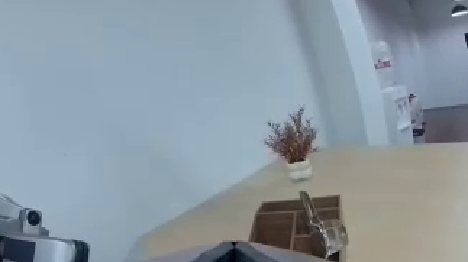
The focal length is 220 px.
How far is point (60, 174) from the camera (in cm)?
59.6
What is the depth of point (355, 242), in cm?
43.7
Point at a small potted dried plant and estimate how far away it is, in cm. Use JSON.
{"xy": [291, 139], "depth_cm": 78.3}
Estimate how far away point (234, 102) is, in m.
0.990
